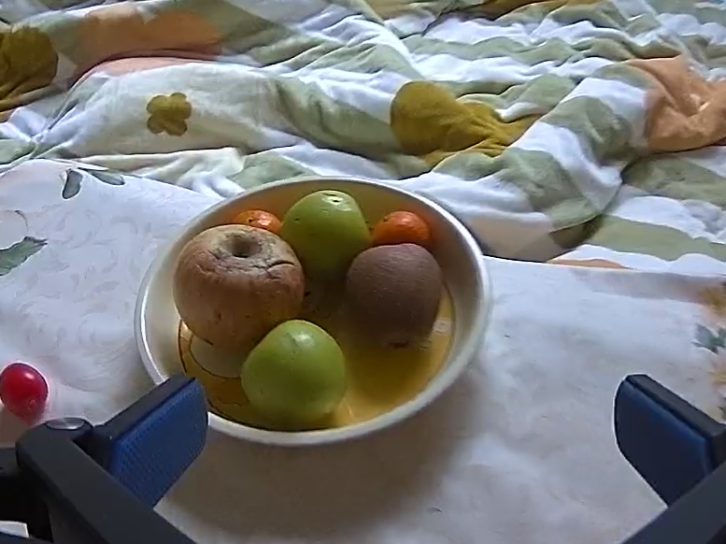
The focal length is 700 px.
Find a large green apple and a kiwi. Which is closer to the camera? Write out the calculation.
Large green apple: pixel (294, 371), depth ≈ 31.3 cm
Kiwi: pixel (393, 287), depth ≈ 35.9 cm
Depths: 31.3 < 35.9
Closer: large green apple
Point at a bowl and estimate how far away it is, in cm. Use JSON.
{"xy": [455, 249], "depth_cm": 39.7}
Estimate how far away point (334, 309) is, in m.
0.394
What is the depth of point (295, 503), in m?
0.309
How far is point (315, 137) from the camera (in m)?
0.836
